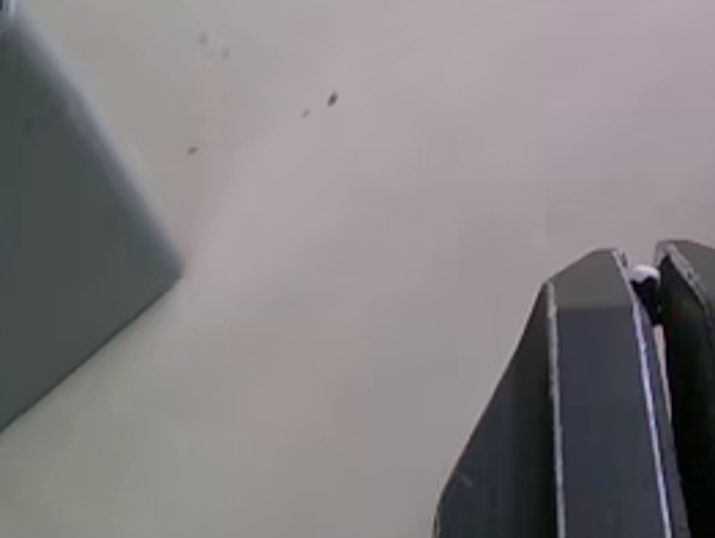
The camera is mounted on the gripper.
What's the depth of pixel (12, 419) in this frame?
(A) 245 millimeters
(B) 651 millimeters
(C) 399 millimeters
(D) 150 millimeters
D

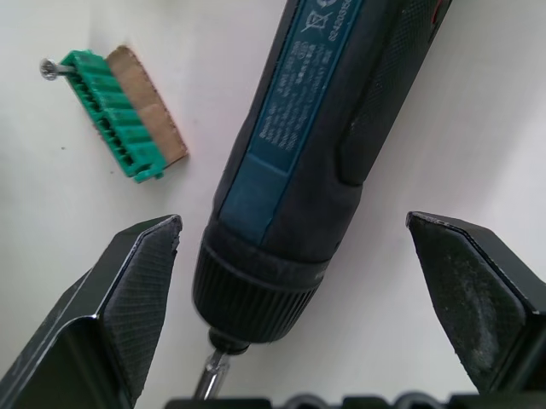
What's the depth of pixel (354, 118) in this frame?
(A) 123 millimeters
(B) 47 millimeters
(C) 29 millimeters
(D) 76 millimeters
D

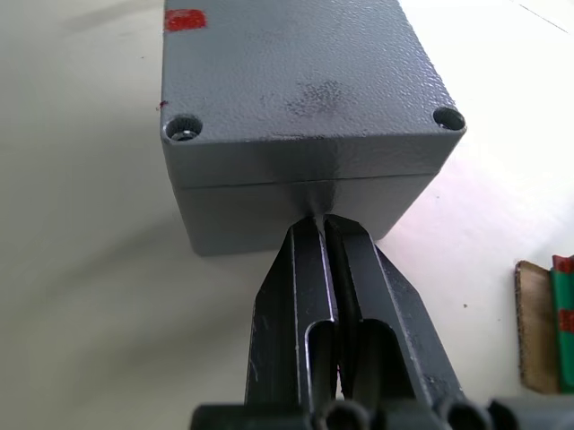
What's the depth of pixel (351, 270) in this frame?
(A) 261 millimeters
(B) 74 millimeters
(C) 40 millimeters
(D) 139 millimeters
B

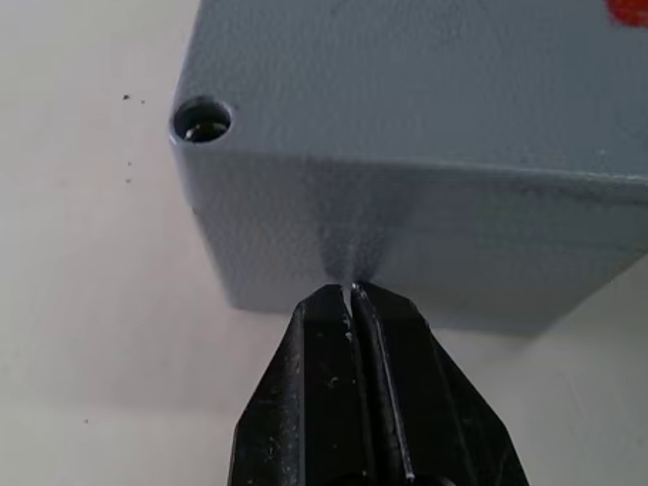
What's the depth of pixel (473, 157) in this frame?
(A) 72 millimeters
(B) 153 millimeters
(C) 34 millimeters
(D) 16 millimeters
A

